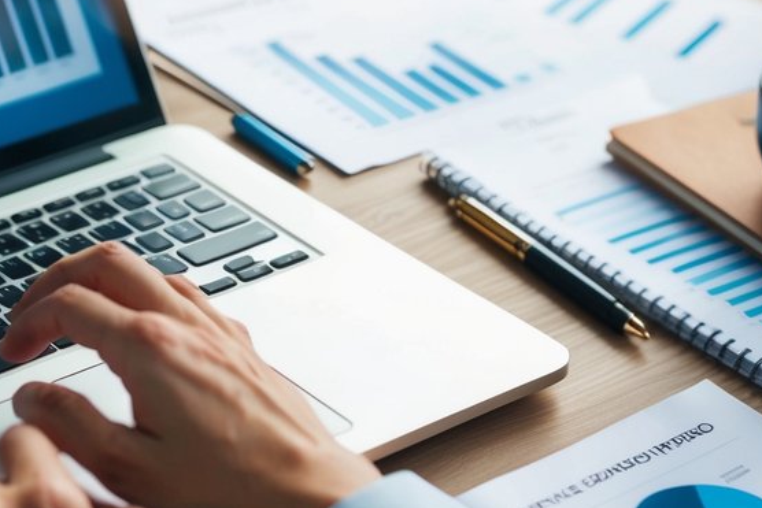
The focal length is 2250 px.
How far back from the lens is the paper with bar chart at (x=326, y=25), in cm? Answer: 112 cm from the camera.
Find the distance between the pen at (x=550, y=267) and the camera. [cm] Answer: Around 91 cm.
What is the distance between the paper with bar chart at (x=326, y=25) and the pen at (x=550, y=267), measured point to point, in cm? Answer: Approximately 25 cm.
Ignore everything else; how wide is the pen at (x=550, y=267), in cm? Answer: Somewhere near 1 cm.
